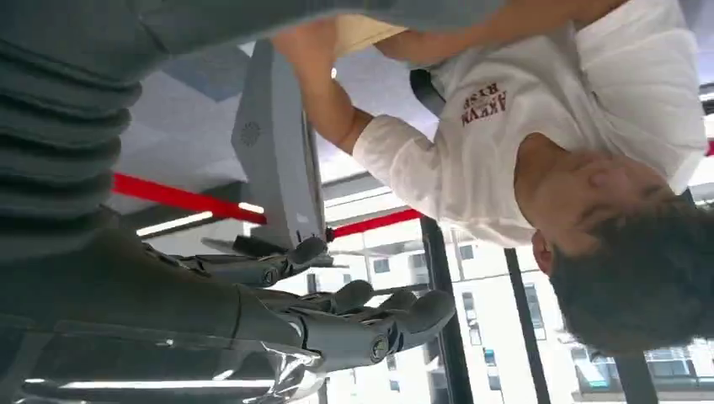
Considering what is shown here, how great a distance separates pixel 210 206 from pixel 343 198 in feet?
8.722

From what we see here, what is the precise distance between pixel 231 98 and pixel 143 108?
0.467m

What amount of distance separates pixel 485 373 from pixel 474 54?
270.9 centimetres

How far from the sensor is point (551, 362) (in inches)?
103.20

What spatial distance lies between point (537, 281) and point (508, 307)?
11.76 inches

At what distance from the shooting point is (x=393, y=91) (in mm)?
2117

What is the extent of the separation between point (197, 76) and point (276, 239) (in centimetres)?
100.3

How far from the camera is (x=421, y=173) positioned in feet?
2.181

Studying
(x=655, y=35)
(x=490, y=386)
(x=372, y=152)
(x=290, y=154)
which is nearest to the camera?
(x=655, y=35)

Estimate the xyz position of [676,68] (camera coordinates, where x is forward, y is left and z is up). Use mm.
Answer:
(468, -413, 177)

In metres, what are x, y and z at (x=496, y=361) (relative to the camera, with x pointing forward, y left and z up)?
(2.742, -1.050, -1.189)

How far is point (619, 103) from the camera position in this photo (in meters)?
0.522

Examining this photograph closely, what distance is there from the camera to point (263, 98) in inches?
51.16

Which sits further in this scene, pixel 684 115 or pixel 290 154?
pixel 290 154

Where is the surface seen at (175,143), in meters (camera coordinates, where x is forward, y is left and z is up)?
(2.337, 1.173, 0.395)

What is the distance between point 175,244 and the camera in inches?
125.33

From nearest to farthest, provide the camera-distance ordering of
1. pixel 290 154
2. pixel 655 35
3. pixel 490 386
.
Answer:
1. pixel 655 35
2. pixel 290 154
3. pixel 490 386

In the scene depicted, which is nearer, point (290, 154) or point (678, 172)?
point (678, 172)

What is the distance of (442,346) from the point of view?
2.831 metres

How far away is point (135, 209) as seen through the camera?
3211mm

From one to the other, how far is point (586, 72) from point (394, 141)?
1.028 ft

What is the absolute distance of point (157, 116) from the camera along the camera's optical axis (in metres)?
2.001

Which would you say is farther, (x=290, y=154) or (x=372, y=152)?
(x=290, y=154)
